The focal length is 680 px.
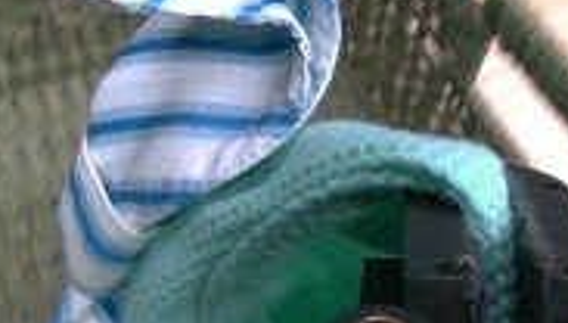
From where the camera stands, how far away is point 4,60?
32.2cm

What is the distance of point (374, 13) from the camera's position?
27.7 cm

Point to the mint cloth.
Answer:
(231,274)

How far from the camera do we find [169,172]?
0.11 m

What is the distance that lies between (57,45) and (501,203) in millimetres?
276

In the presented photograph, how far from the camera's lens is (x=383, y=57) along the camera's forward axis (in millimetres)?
283

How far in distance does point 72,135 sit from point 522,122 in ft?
0.66

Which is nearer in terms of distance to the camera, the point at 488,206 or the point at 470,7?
the point at 488,206

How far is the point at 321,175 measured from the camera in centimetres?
9.9

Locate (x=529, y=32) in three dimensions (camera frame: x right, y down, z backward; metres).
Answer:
(0.070, -0.037, -0.184)

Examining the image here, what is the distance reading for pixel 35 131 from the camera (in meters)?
0.30

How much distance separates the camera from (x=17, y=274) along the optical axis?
0.26m

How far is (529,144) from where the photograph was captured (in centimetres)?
30.9

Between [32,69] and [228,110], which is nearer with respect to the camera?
[228,110]

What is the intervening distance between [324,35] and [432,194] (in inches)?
1.18

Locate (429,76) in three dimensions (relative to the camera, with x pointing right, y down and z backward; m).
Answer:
(0.055, -0.032, -0.249)

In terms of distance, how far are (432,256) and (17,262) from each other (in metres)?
0.22
